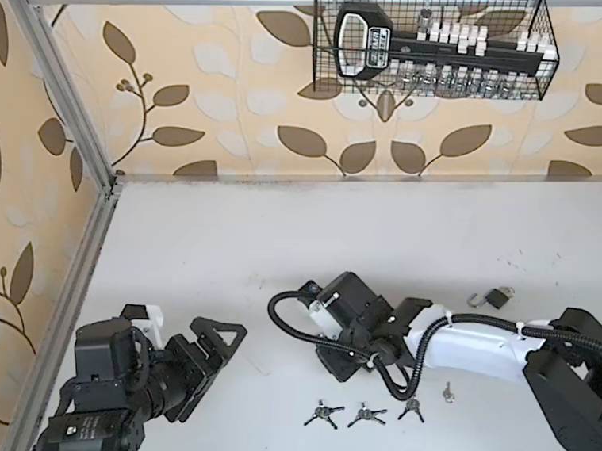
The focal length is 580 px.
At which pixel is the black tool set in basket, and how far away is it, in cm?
(368, 44), 85.8 cm
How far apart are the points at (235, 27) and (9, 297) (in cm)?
58.2
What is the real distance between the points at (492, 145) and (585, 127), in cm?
18.1
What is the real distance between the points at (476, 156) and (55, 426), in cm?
93.1
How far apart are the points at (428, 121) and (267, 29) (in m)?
0.356
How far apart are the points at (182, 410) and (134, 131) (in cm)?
68.8
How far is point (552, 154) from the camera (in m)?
1.220
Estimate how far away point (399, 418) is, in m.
0.903
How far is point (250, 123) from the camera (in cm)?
115.2
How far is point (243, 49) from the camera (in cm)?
103.4
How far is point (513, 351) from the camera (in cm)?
56.7
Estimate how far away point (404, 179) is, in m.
1.264
